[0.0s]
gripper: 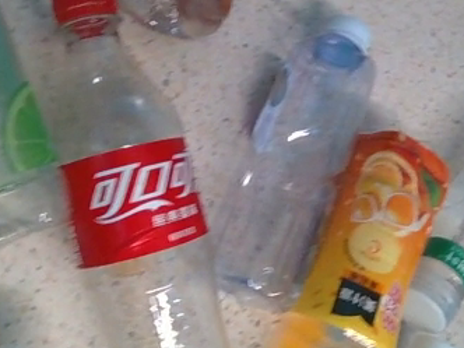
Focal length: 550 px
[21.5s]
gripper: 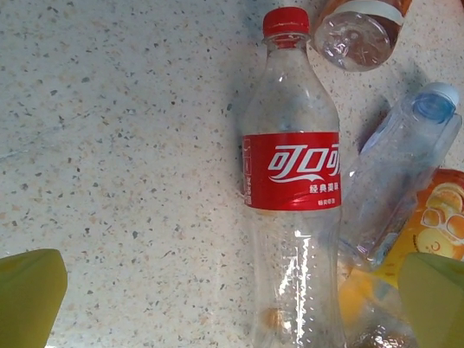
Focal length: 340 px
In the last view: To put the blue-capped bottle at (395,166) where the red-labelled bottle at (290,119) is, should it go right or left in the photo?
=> left
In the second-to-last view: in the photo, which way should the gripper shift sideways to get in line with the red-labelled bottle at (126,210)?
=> left
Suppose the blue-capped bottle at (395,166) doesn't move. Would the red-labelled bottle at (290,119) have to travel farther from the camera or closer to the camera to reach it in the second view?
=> farther
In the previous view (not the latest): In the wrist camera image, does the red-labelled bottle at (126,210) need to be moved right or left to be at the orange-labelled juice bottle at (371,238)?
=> right
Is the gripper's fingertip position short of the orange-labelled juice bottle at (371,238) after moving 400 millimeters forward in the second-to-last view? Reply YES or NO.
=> NO
